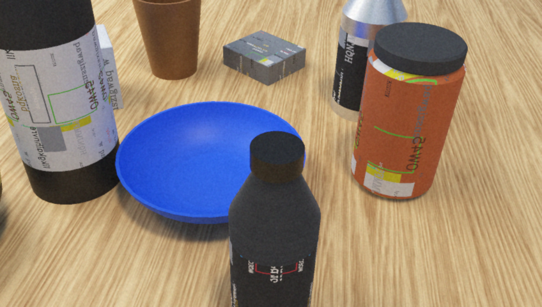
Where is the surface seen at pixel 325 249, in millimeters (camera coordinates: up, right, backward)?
(-82, 47, -423)

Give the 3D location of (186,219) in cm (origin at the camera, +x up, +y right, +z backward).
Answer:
(-5.4, -6.8, -40.0)

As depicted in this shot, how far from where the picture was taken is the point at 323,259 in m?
0.413

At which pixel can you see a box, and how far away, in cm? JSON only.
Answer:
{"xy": [264, 57], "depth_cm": 64.1}

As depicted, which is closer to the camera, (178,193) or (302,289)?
(302,289)

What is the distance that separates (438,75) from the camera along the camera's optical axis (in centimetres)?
39.3

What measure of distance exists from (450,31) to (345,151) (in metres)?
0.166

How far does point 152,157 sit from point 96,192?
64 mm

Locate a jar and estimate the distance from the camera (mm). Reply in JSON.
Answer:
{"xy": [406, 107], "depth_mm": 407}

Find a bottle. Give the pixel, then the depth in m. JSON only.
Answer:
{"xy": [273, 227], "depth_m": 0.272}

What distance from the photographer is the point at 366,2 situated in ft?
1.657

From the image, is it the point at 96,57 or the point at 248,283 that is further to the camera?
the point at 96,57

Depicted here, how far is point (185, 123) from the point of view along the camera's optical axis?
1.720 ft

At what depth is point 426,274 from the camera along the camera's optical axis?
40.4 cm

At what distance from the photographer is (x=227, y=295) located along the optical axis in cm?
38.2

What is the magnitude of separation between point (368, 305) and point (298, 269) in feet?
0.376

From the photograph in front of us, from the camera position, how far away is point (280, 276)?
290 millimetres

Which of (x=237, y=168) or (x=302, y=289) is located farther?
(x=237, y=168)

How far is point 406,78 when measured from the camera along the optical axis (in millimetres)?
394

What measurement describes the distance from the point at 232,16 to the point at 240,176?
16.33 inches

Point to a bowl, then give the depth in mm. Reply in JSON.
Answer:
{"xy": [193, 158], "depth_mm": 510}
